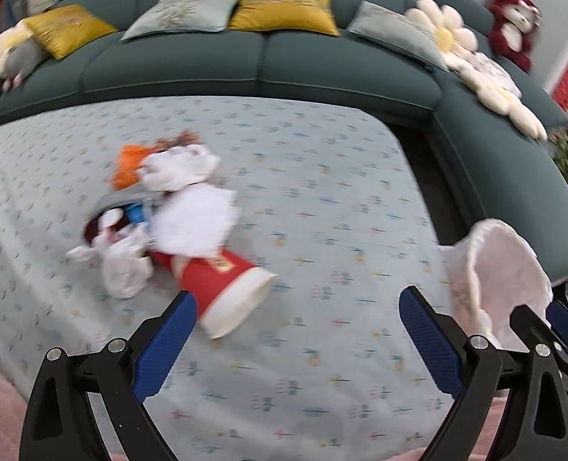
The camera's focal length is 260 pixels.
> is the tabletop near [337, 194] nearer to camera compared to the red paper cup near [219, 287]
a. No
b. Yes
a. No
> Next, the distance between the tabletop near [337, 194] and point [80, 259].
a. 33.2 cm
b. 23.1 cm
a. 33.2 cm
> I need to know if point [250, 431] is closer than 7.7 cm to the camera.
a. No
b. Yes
a. No
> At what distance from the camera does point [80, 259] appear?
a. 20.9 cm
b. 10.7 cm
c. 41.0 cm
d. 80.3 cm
a. 20.9 cm
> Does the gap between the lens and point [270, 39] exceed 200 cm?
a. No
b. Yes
a. No
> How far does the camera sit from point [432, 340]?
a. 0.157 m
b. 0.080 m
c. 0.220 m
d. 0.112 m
b. 0.080 m
